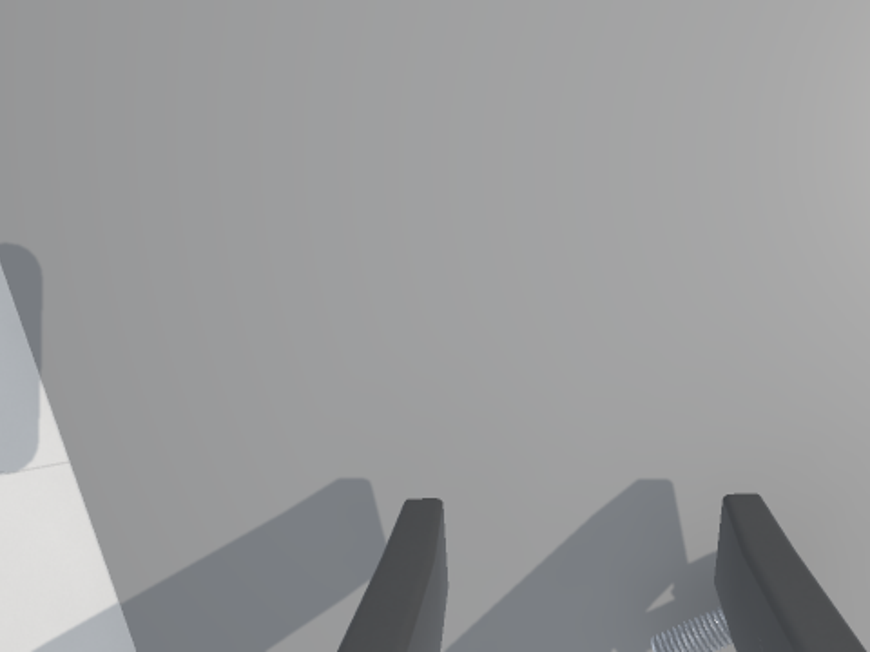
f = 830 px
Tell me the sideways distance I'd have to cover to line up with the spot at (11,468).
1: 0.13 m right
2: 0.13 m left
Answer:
2
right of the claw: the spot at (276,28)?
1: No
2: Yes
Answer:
1
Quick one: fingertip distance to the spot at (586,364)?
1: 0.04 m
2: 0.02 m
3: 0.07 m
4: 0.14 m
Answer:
1
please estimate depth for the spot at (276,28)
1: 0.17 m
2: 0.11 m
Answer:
1
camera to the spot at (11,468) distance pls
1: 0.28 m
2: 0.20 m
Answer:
2
